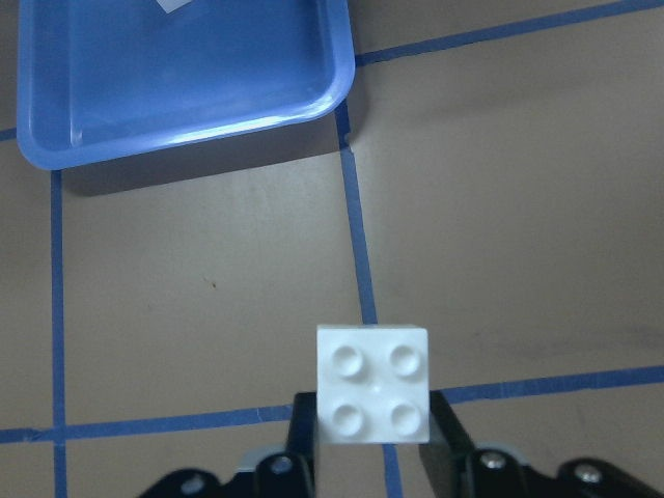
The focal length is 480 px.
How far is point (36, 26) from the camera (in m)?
0.386
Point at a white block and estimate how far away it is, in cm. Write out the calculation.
Pixel: (371, 367)
Edge pixels: (373, 326), (373, 442)
Size in the image = 442 − 326 = 116 px
True size ≈ 3.2 cm
Distance = focal length × true size / size in the image = 480 × 3.2 / 116 = 13.2 cm
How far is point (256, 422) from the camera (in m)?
0.329
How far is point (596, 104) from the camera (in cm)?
31.9
